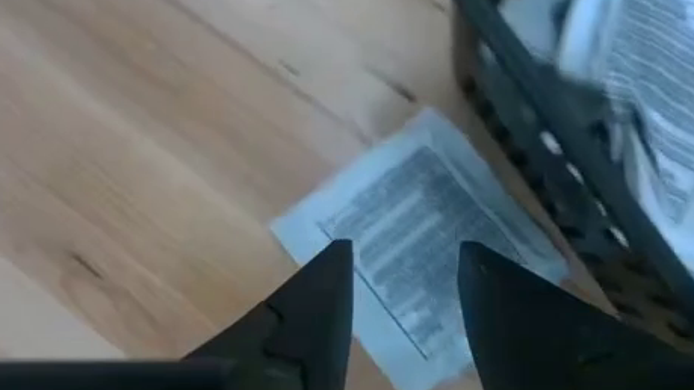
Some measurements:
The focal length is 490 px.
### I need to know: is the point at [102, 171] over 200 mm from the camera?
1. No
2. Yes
1

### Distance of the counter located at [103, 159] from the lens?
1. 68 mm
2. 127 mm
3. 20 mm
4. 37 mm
2

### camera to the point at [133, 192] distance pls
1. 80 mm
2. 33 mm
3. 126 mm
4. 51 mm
3

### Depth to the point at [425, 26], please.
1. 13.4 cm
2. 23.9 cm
1

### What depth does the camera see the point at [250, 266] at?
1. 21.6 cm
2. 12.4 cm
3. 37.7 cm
2

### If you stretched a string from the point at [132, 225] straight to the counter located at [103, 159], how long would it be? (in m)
0.019 m

